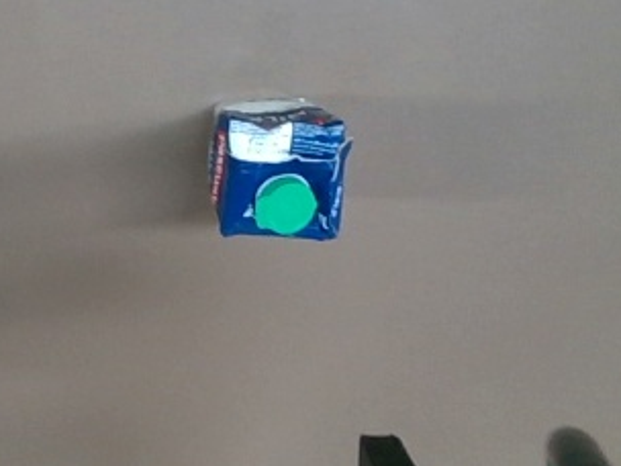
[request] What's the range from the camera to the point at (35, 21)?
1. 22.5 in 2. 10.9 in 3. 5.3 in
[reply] 1. 22.5 in
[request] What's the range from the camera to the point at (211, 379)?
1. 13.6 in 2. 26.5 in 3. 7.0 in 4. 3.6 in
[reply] 2. 26.5 in
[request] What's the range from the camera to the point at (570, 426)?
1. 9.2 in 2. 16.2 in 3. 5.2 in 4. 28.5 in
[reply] 4. 28.5 in
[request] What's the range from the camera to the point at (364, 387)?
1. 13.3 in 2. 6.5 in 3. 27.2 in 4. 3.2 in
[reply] 3. 27.2 in
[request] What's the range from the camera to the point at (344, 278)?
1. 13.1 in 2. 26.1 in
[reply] 2. 26.1 in
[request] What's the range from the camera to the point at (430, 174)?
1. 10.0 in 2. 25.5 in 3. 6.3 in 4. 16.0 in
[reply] 2. 25.5 in
